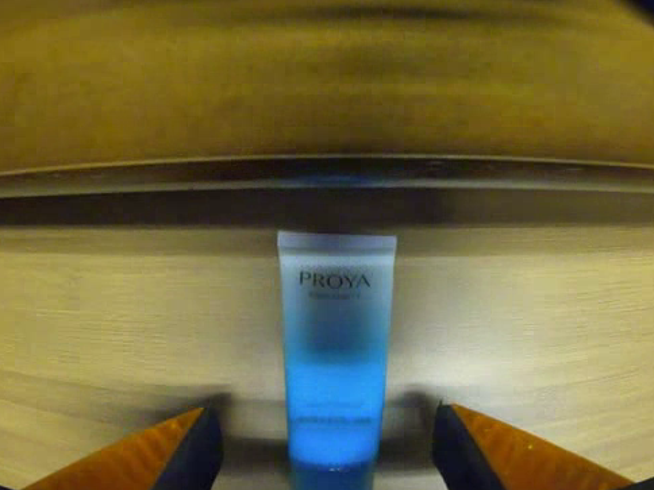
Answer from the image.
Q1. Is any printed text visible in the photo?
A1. Yes, it is.

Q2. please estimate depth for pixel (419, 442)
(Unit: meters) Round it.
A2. 0.17

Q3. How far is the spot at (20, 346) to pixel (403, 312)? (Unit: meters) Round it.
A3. 0.19

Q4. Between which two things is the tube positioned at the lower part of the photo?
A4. Between the two gripper fingers

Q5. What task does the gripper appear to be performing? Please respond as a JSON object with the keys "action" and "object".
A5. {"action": "approaching to grasp", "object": "blue and white tube"}

